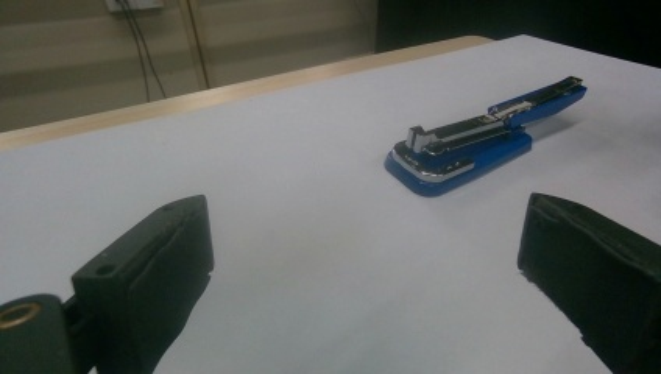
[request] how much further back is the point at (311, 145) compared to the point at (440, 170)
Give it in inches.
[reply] 2.3 inches.
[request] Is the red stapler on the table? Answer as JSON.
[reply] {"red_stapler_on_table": false, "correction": "The stapler on the table is blue, not red."}
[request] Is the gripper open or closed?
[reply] The gripper is open, with a wide gap between its jaws.
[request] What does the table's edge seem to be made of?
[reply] The table's edge seems to be made of light-coloured wood.
